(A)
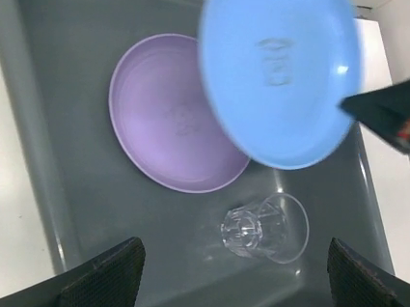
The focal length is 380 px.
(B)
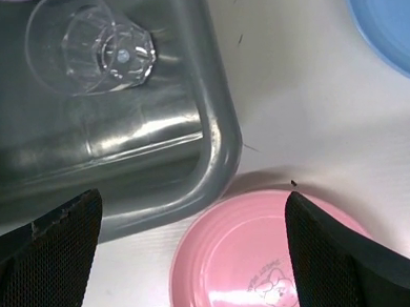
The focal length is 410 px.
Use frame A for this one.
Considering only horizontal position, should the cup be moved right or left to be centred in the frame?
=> left
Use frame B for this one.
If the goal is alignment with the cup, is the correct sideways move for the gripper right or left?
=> left
